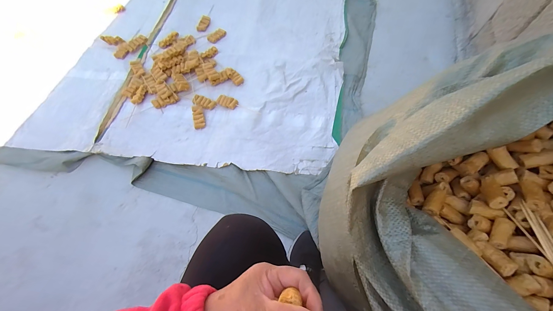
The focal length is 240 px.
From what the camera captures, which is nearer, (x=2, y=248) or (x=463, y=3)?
(x=2, y=248)

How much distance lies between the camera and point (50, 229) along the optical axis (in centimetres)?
78.0

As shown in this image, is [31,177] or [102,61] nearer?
[31,177]

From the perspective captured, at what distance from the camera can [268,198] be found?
77.8 cm

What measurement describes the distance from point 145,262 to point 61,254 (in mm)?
281

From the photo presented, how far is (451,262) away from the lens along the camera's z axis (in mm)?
257

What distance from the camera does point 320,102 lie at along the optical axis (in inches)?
37.83

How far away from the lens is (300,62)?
1.026 metres

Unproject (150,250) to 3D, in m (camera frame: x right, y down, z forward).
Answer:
(-0.388, 0.292, 0.738)

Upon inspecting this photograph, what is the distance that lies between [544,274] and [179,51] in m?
1.219

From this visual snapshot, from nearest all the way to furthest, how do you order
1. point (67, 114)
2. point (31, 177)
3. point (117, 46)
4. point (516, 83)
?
point (516, 83), point (31, 177), point (67, 114), point (117, 46)

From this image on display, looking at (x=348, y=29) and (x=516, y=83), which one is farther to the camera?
(x=348, y=29)

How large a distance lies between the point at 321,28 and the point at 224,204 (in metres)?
0.960

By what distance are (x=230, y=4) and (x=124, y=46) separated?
571mm

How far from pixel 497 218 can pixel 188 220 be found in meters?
0.747

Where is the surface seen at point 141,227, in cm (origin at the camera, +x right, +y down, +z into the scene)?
(-43.3, 23.2, 76.9)

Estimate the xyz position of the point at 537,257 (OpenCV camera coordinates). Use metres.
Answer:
(0.309, 0.121, 0.284)

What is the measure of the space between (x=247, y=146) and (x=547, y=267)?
2.387ft

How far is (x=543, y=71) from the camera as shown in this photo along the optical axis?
233 mm

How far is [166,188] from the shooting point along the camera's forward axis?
804mm

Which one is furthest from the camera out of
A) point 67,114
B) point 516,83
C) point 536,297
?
point 67,114

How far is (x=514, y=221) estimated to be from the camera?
1.055 ft

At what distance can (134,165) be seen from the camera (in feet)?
2.651
